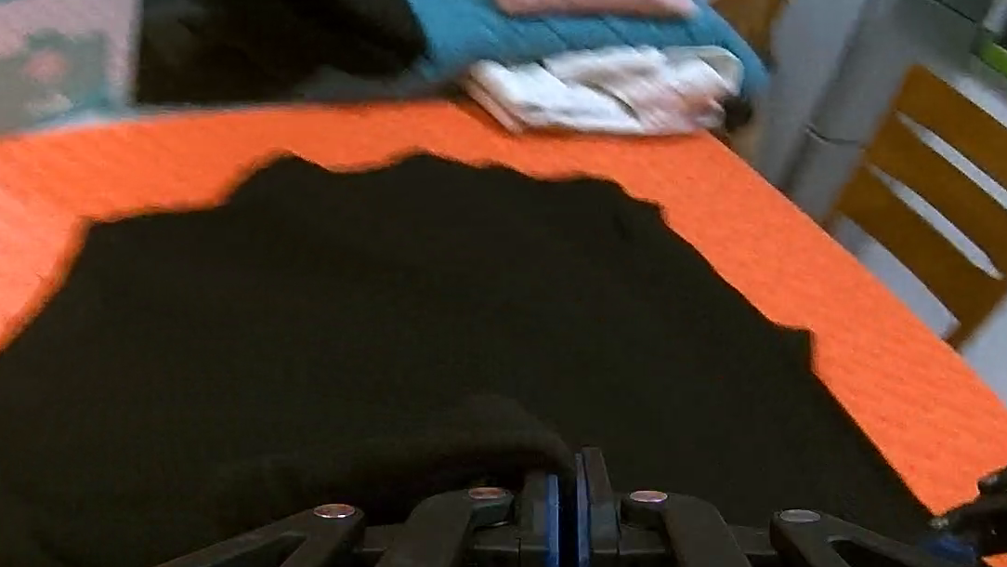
the black garment at column 360, row 337 is the destination; in depth from the camera, the white cloth at column 619, row 90 goes closer
The photo shows the white cloth at column 619, row 90, relative to the black garment at column 360, row 337, on the right.
The answer for where the white cloth at column 619, row 90 is vertically in the image relative to the black garment at column 360, row 337 is up.
